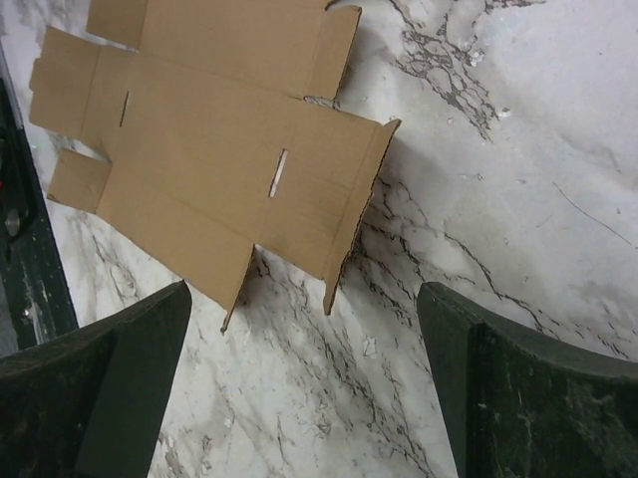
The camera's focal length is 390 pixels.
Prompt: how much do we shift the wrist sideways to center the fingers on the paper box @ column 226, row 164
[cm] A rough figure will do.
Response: Approximately 5 cm left.

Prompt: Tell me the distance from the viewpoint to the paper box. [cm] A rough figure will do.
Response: Maybe 26 cm.

